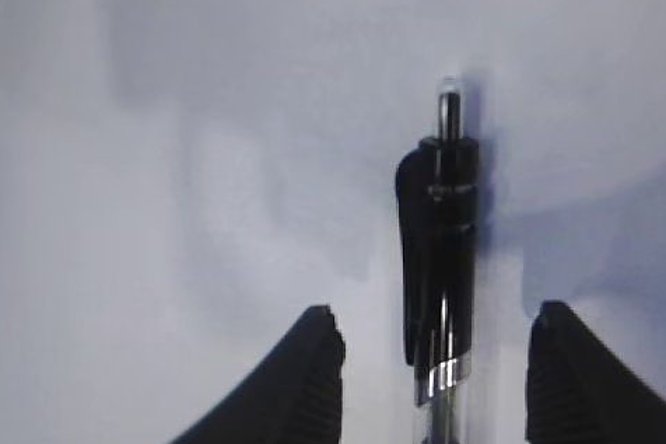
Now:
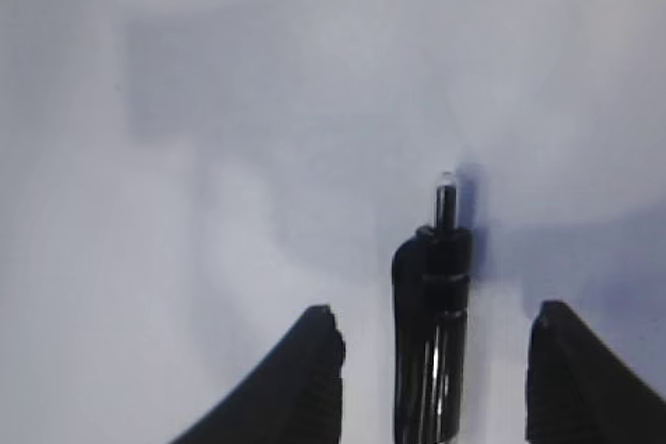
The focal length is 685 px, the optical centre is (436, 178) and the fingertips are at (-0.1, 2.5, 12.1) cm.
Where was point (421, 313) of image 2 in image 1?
[428, 228]
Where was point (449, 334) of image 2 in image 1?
[458, 250]
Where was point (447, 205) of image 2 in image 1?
[450, 113]
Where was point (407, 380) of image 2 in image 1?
[417, 298]
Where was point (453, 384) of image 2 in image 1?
[464, 299]
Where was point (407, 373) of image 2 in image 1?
[416, 291]
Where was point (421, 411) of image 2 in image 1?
[432, 328]
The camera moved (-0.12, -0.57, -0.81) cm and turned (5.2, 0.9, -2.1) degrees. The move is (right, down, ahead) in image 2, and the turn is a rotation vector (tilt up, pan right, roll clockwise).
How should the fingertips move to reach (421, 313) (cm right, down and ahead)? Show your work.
In image 1: (428, 228)
Lens distortion: small
With the camera's turn undone = (428, 228) rotated by (-5.2, -0.9, 2.1) degrees = (414, 291)
Disparity in y = 291 - 313 = -22 px
Pixels from centre = 291 - 178 = 113 px
Depth = (focal length · move down - pixels from centre · move ahead) / disparity = (685 · (-0.57) - 113 · (-0.81)) / (-22) = (-390.45 - (-91.53)) / (-22) = -298.92 / (-22) = 13.6 cm
Right of the camera = (x - centre x) · depth / focal length = (421 - 436) · 13.6 / 685 = -0.3 cm
Down from the camera = (y - centre y) · depth / focal length = (313 - 178) · 13.6 / 685 = 2.7 cm
Offset = (right, down, depth) - fingertips = (-0.3, 2.7, 13.6) - (-0.1, 2.5, 12.1) = (-0.2, 0.2, 1.5) cm
Would closing now pinch that exact spot? maybe
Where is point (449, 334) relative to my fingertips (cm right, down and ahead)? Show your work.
In image 1: (458, 250)
Lens distortion: small
With the camera's turn undone = (458, 250) rotated by (-5.2, -0.9, 2.1) degrees = (444, 314)
Disparity in y = 314 - 334 = -20 px
Pixels from centre = 314 - 178 = 136 px
Depth = (focal length · move down - pixels from centre · move ahead) / disparity = (685 · (-0.57) - 136 · (-0.81)) / (-20) = (-390.45 - (-110.16)) / (-20) = -280.29 / (-20) = 14.0 cm
Right of the camera = (x - centre x) · depth / focal length = (449 - 436) · 14.0 / 685 = 0.3 cm
Down from the camera = (y - centre y) · depth / focal length = (334 - 178) · 14.0 / 685 = 3.2 cm
Offset = (right, down, depth) - fingertips = (0.3, 3.2, 14.0) - (-0.1, 2.5, 12.1) = (0.4, 0.7, 1.9) cm
Would closing now pinch that exact spot? maybe
